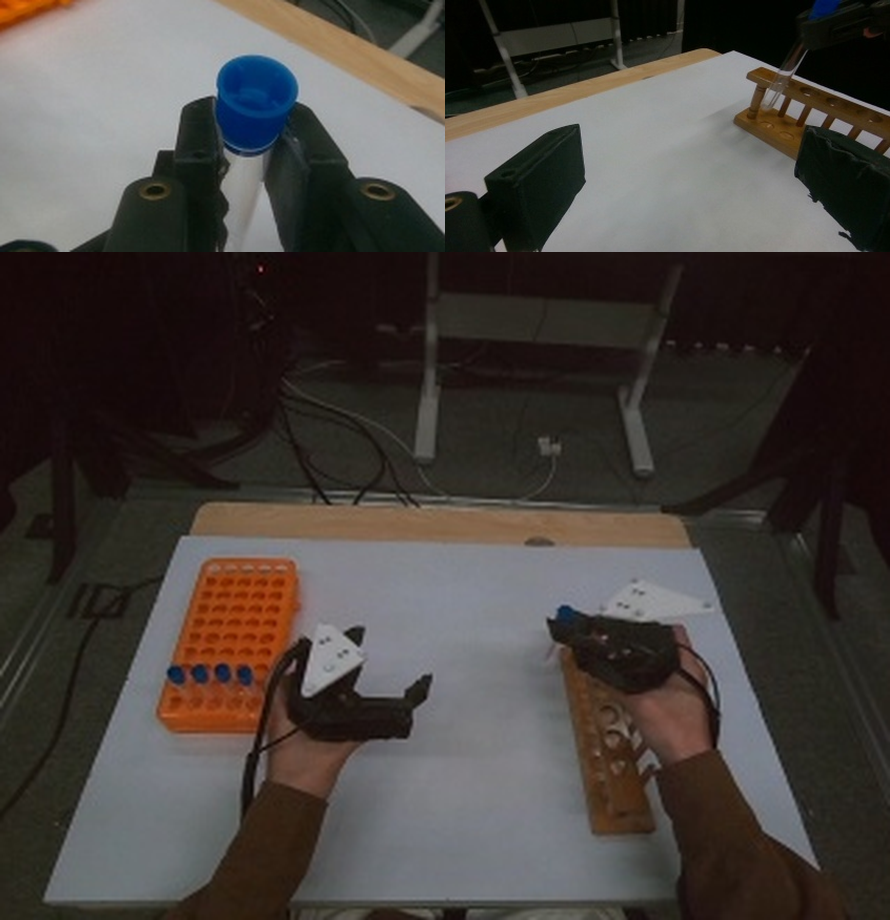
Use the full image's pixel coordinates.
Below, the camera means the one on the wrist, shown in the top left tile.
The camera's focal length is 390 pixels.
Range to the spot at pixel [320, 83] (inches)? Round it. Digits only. 15
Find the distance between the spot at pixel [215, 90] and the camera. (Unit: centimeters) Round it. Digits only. 35
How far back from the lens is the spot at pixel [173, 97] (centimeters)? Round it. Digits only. 34
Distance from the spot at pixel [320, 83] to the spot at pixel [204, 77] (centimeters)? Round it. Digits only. 11
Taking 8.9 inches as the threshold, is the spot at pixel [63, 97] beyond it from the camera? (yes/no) yes
